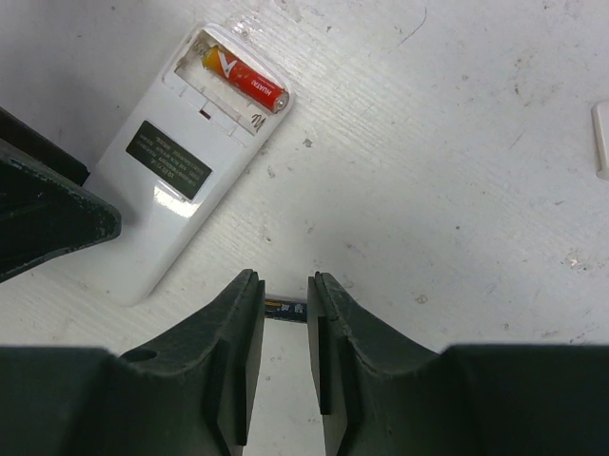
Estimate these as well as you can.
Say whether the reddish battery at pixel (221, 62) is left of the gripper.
yes

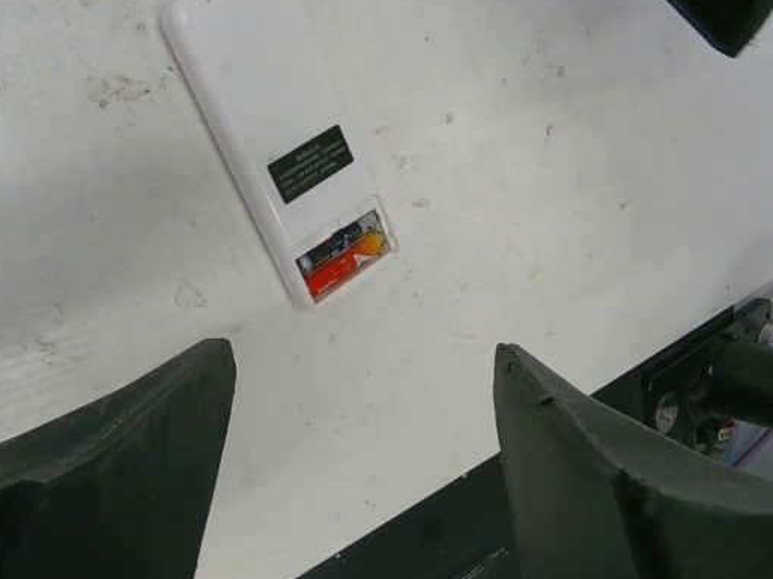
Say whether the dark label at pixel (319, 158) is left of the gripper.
yes

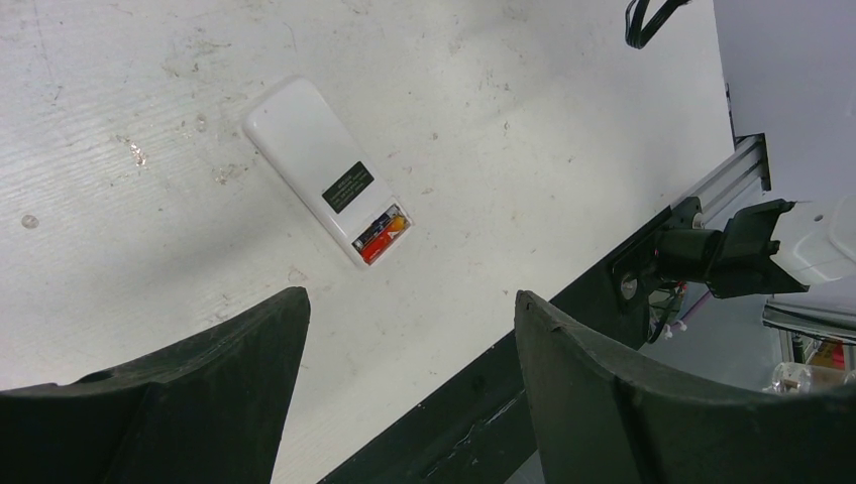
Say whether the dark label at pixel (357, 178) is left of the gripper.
yes

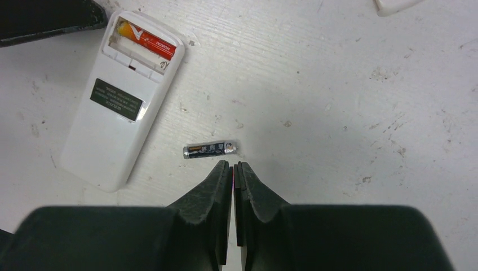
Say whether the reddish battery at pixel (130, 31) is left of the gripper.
yes

